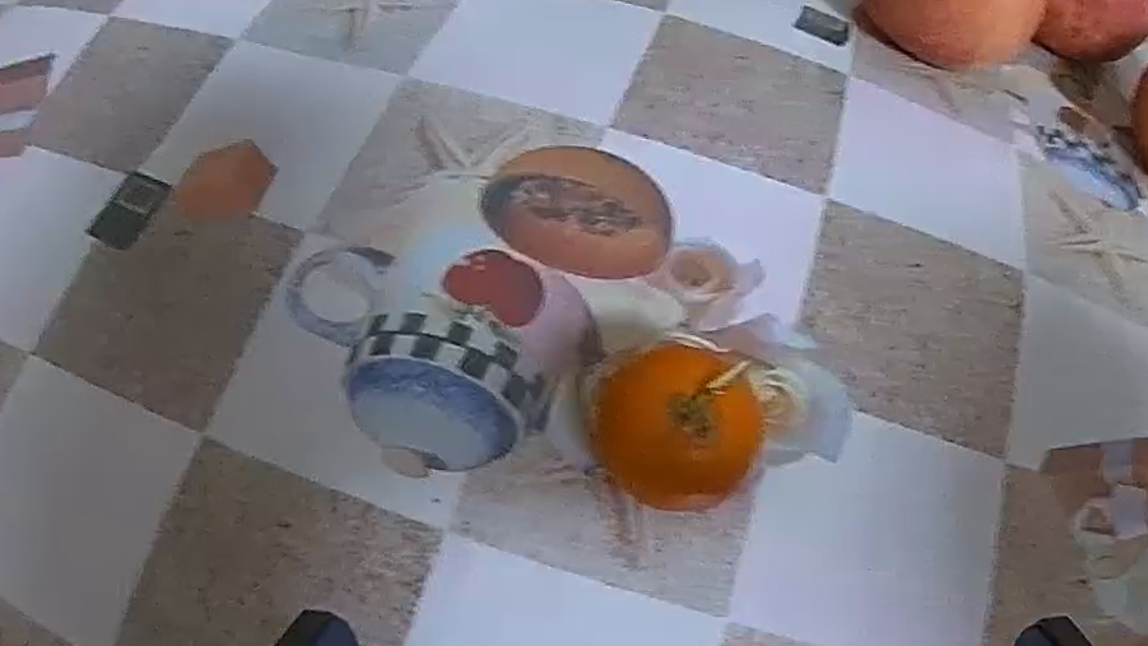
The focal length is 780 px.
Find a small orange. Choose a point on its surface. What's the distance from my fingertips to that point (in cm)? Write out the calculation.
Where the fingertips would meet: at (675, 590), depth ≈ 13.1 cm
Small orange: at (674, 414), depth ≈ 15.8 cm
Ahead = object depth - fingertip depth = 15.8 - 13.1 = 2.7 cm
Right of the fingertips ≈ 0.0 cm
Down from the fingertips ≈ -2.9 cm
Distance = √(ahead² + right² + down²) = √(2.7² + 0.0² + (-2.9)²) = 4.0 cm
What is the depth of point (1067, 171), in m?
0.254
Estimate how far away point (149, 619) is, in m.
0.142
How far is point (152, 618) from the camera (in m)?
0.143
